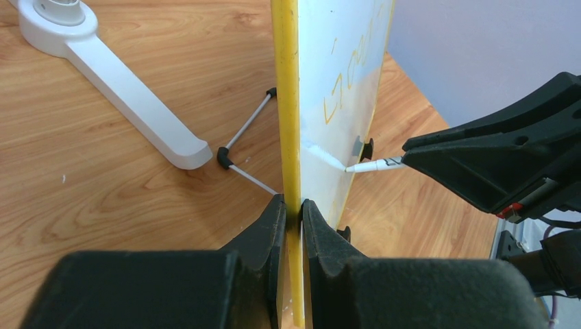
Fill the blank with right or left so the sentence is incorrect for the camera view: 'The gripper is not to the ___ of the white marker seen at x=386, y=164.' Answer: Left
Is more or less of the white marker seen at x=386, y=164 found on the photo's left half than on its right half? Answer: Less
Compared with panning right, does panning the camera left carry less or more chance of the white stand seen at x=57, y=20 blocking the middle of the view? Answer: More
